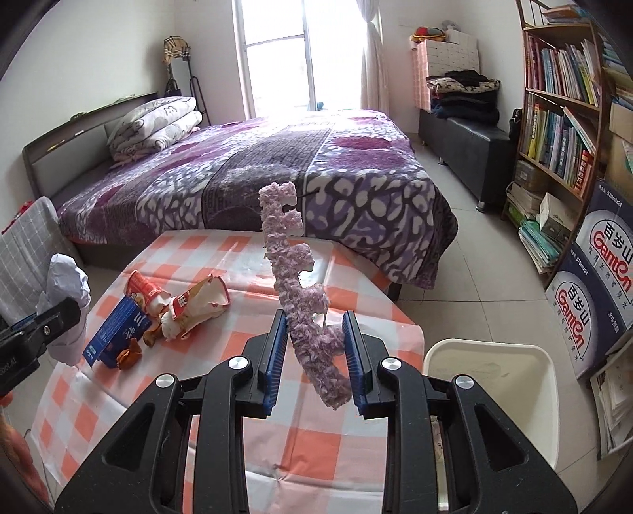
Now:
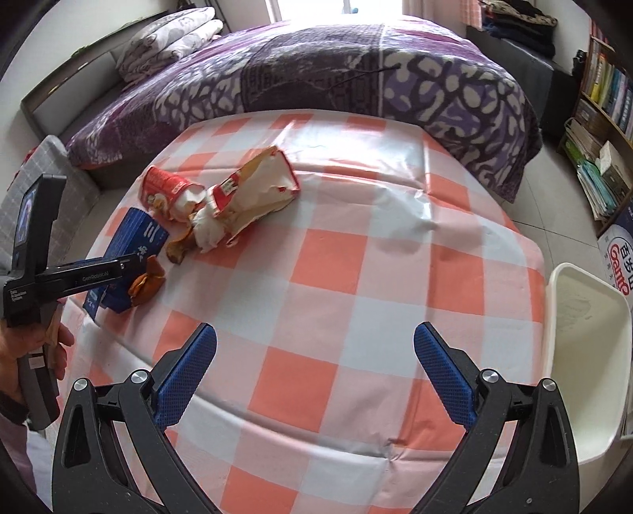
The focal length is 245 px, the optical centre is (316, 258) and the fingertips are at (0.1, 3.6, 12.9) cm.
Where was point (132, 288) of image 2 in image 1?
[119, 357]
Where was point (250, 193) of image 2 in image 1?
[195, 306]
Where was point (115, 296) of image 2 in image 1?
[108, 356]
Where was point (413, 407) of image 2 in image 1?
[290, 446]
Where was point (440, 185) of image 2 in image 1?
[334, 295]
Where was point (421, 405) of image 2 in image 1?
[297, 445]
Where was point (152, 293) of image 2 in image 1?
[132, 363]
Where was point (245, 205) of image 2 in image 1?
[193, 313]
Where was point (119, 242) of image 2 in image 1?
[114, 322]
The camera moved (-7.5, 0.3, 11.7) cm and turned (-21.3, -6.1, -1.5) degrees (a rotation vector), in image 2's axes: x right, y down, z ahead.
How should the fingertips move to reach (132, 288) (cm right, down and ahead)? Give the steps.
Match in image 1: (119, 357)
Lens distortion: too large to triangulate
Depth by eye ~ 19.4 cm
Right of the camera ~ -18.6 cm
Down from the camera ~ 3.0 cm
From the fingertips = (right, down, depth) - fingertips = (-18.6, 3.0, 19.4) - (0.1, 3.6, 12.9) = (-18.7, -0.6, 6.5) cm
Between the fingers? no
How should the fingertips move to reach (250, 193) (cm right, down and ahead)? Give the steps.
Match in image 1: (195, 306)
Lens distortion: too large to triangulate
Depth by eye ~ 20.8 cm
Right of the camera ~ -5.9 cm
Down from the camera ~ -5.9 cm
From the fingertips = (right, down, depth) - fingertips = (-5.9, -5.9, 20.8) - (0.1, 3.6, 12.9) = (-6.0, -9.5, 7.9) cm
Between the fingers? no
